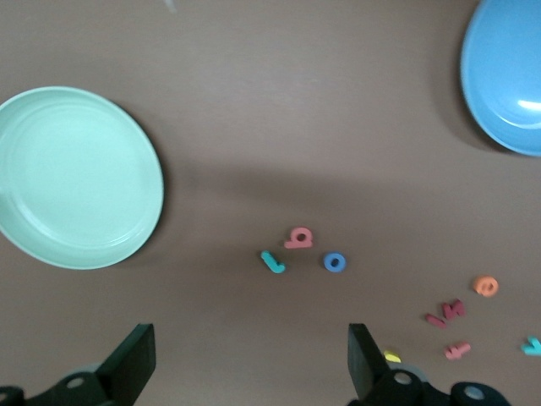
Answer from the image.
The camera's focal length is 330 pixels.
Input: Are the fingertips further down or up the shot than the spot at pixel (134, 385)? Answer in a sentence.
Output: In the shot, the fingertips appear further up.
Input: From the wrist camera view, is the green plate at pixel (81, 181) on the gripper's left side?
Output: yes
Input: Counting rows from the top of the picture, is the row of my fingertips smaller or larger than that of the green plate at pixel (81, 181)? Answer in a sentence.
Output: The row number is larger for the fingertips.
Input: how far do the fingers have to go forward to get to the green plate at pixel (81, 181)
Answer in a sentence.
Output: Along where the gripper points, the separation between its tips and the green plate at pixel (81, 181) is 21.0 centimeters.
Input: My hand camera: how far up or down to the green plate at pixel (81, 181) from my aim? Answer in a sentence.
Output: The gripper's vertical error to the green plate at pixel (81, 181), expressed in its own frame, is 7.3 centimeters up.
